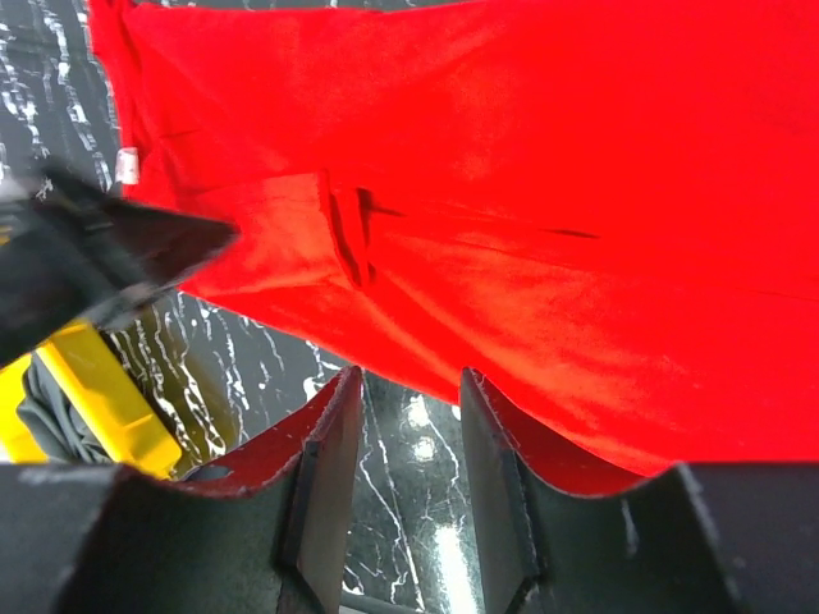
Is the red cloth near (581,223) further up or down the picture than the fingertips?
up
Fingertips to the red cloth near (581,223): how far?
14.8 cm
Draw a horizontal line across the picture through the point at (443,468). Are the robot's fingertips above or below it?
above
